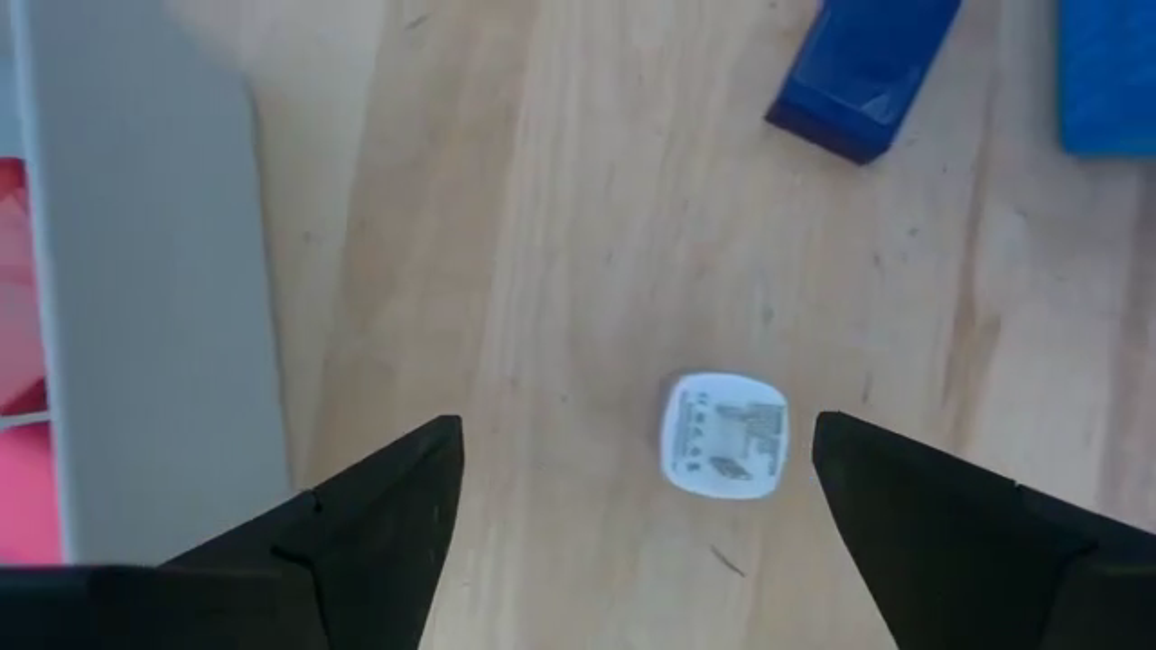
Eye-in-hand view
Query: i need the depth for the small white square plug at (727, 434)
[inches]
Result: 5.5
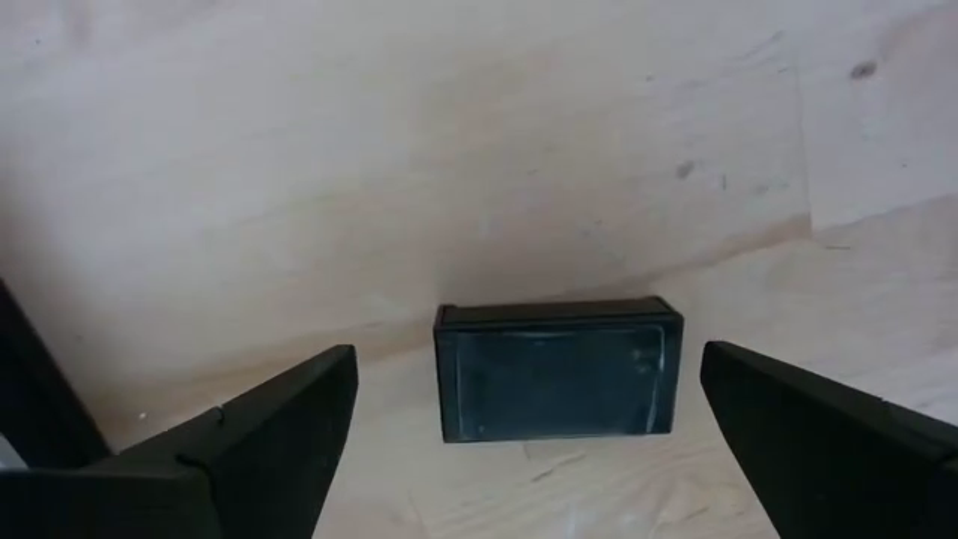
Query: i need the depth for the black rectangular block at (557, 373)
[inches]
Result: 4.9
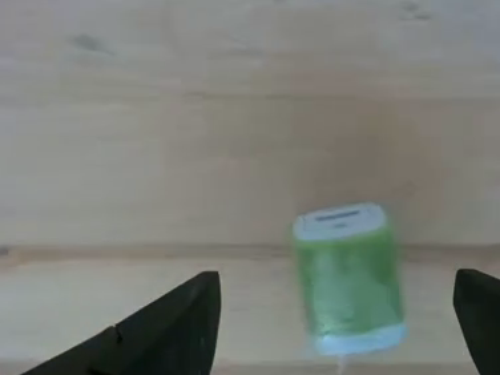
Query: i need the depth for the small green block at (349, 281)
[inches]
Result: 5.1
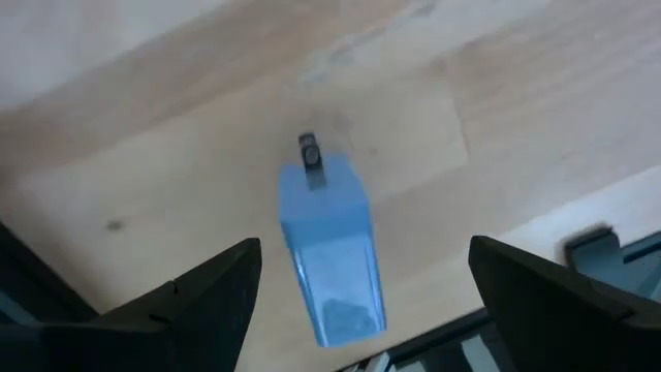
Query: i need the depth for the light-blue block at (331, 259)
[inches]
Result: 4.4
